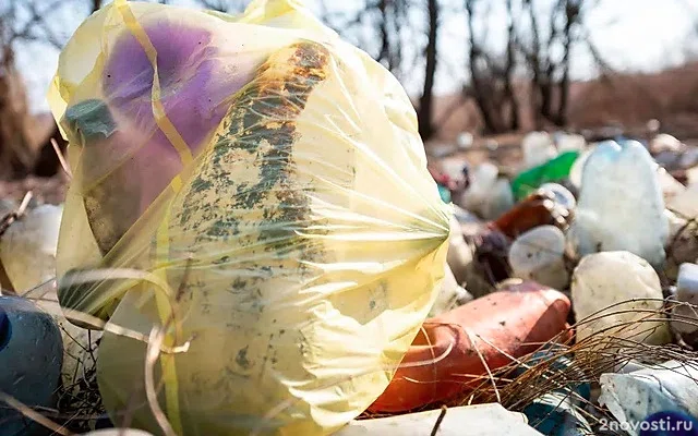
Input: Give me the width of the white plastic fragment at x=621, y=204, please. Report lengths in meters. Round it.
Output: 0.1
Input: How far into the scene is the white plastic fragment at x=621, y=204, counting from the camera (meters)? Round it.
Output: 1.4
Input: Say the depth of the orange plastic debris. Report lengths in meters. Round it.
Output: 1.1
